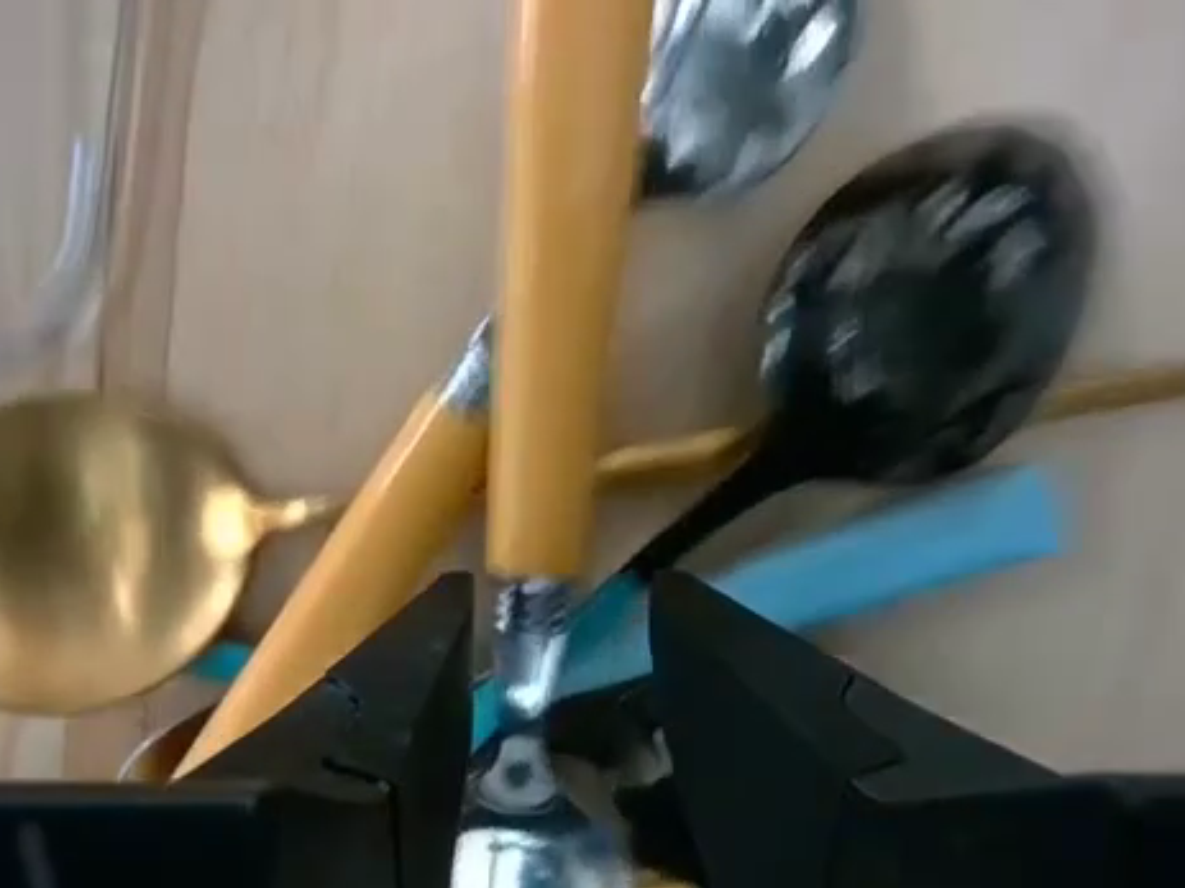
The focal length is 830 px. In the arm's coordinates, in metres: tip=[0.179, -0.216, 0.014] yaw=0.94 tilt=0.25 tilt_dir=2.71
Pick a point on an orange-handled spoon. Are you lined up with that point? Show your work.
Orange-handled spoon: pixel (561, 305)
Where the gripper would land: (568, 590)
Offset right in the picture ≈ -0.001 m
Offset up in the picture ≈ 0.040 m
Picture right, in the arm's axes = (cos(yaw), sin(yaw)) = (cos(0.94), sin(0.94)) = (0.590, 0.808)
Picture up, in the arm's axes = (-sin(yaw), cos(yaw)) = (-0.808, 0.590)
Move = offset right * picture right + offset up * picture up = -0.001 * (0.590, 0.808) + 0.040 * (-0.808, 0.590) = (-0.033, 0.023) m
Target = tip + move = (0.179, -0.216) + (-0.033, 0.023) = (0.146, -0.193) m
Length of the move = sqrt((-0.033)^2 + 0.023^2) = 0.040 m
Lined up (within 0.02 m)? 0.040 >= 0.02, so no
